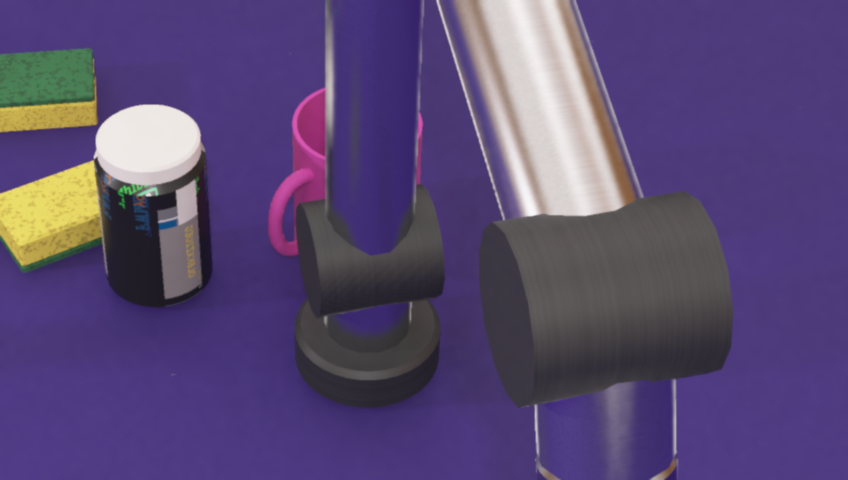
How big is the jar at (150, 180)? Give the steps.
True size ≈ 14.1 cm
Edge pixels: (146, 105), (158, 306)
Size in pixels = sqrt((158 - 146)^2 + (306 - 105)^2) = 201 px
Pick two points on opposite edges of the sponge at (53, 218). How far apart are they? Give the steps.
True size ≈ 6.0 cm
Edge pixels: (39, 180), (67, 256)
Size in pixels = sqrt((67 - 39)^2 + (256 - 180)^2) = 81 px
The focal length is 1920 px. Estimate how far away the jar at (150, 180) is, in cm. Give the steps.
Distance from the camera = focal length * true size / size in pixels = 1920 * 14.1 / 201 = 134.7 cm
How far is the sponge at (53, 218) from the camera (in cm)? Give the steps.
Distance from the camera = focal length * true size / size in pixels = 1920 * 6.0 / 81 = 142.2 cm
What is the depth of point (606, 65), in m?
1.55
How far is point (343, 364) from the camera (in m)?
1.25
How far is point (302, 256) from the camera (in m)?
1.25
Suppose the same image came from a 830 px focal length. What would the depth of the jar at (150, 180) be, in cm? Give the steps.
Distance from the camera = focal length * true size / size in pixels = 830 * 14.1 / 201 = 58.2 cm
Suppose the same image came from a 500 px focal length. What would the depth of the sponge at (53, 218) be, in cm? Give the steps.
Distance from the camera = focal length * true size / size in pixels = 500 * 6.0 / 81 = 37.0 cm
